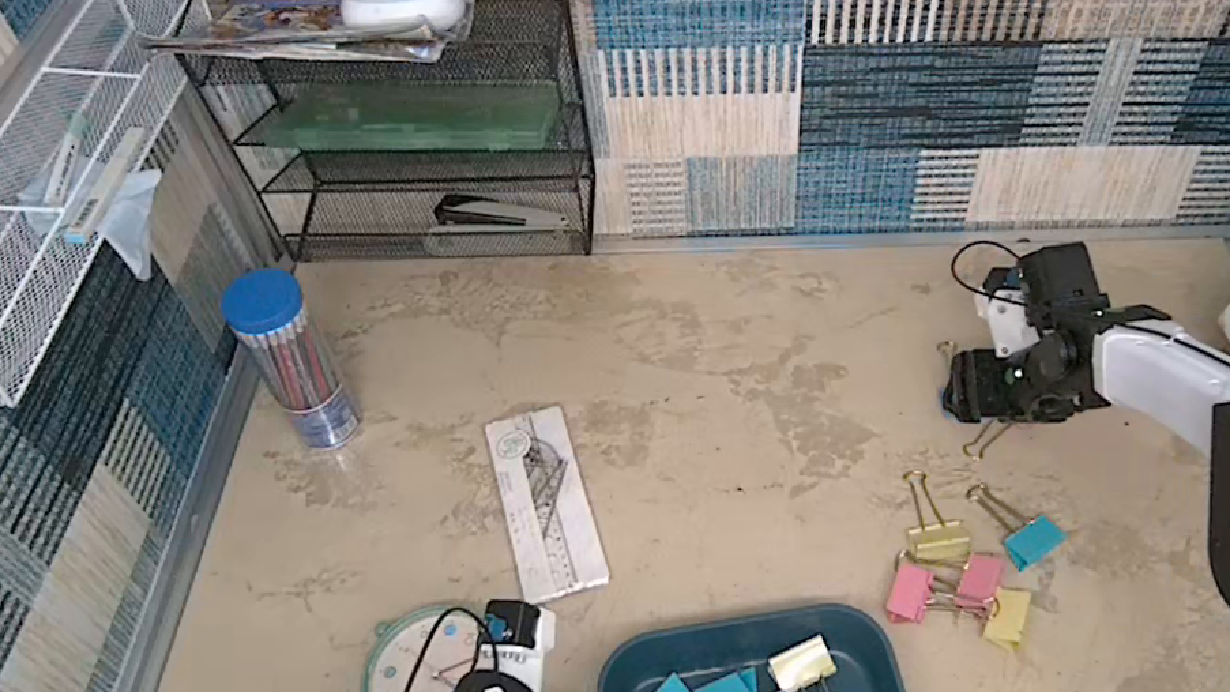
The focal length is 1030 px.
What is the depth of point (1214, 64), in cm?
109.8
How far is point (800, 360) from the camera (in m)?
1.122
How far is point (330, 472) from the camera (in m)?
1.040
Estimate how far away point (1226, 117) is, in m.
1.149
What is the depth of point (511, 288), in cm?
119.8
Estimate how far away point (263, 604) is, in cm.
95.4
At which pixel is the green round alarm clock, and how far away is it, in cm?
(410, 655), 89.1 cm
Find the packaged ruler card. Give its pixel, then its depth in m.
(559, 551), 0.972 m
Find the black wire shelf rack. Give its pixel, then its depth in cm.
(388, 105), 105.9 cm
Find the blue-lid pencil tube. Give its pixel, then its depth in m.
(267, 309), 0.915 m
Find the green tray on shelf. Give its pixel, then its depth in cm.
(495, 113), 107.9 cm
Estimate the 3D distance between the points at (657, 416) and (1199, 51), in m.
0.685
